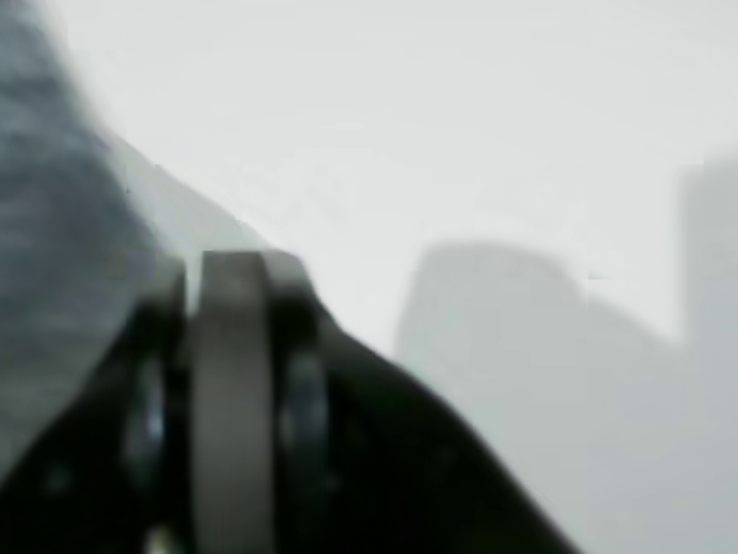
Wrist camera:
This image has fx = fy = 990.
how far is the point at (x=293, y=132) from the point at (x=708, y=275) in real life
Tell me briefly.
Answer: About 3.8 inches apart.
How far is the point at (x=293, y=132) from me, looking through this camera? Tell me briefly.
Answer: Approximately 9.5 inches.
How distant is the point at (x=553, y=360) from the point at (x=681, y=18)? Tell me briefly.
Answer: Looks like 3.2 inches.
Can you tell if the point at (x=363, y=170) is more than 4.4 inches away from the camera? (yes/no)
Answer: yes
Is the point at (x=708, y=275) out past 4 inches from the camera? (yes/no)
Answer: yes
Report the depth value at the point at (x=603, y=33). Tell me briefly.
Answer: 9.3 inches.
